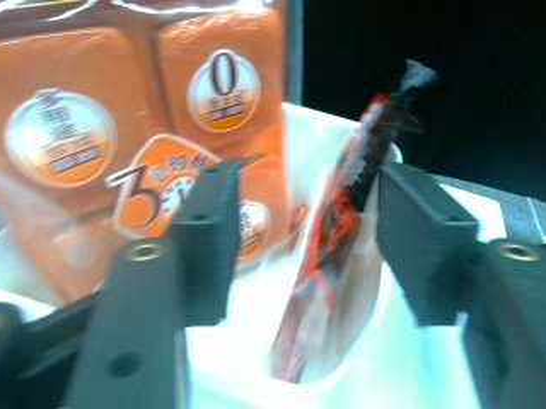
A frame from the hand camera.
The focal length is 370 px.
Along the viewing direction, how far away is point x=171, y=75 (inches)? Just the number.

6

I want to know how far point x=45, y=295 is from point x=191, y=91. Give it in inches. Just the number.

5

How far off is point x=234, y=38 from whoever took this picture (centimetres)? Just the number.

16

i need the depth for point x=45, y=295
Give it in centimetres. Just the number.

17

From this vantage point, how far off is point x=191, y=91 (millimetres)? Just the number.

162

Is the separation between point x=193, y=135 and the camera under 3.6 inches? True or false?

false

